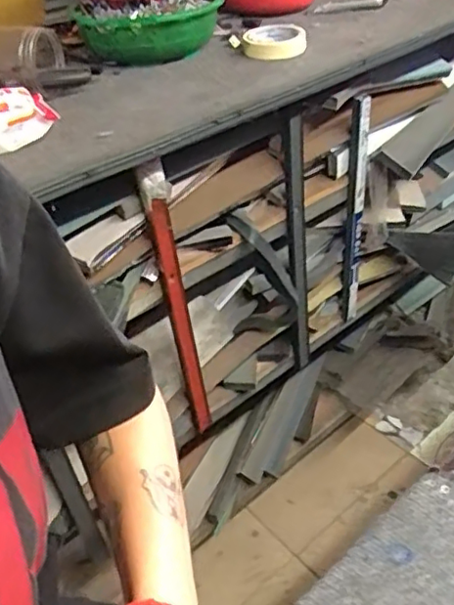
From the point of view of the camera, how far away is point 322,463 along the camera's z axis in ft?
5.00

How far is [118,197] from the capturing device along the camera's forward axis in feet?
2.57

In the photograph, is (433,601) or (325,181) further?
(325,181)

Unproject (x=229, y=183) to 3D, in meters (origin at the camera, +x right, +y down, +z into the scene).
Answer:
(0.004, -0.179, 0.914)

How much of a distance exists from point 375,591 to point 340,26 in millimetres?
937

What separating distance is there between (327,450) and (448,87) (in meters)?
0.92

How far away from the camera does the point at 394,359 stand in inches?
58.99

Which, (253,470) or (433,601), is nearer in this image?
(433,601)

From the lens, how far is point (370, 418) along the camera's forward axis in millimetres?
1618

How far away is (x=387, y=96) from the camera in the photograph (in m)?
1.08

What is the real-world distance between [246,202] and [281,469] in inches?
25.59

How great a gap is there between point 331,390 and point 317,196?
1.861 feet

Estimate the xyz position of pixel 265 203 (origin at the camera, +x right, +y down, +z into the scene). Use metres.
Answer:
(0.064, -0.163, 1.008)

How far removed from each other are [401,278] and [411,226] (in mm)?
127

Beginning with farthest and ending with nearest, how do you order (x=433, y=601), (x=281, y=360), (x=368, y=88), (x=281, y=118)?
1. (x=281, y=360)
2. (x=368, y=88)
3. (x=281, y=118)
4. (x=433, y=601)

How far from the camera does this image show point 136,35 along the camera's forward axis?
857 mm

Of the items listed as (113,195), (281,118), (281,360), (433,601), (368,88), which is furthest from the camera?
(281,360)

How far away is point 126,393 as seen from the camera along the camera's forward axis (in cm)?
36.3

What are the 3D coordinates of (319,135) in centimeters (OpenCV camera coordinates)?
(15.3, -27.7, 100.5)

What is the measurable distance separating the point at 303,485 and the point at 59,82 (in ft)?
3.51

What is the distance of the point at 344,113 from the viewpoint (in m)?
0.98

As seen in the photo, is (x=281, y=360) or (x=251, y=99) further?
(x=281, y=360)

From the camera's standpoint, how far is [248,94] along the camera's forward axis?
0.81m
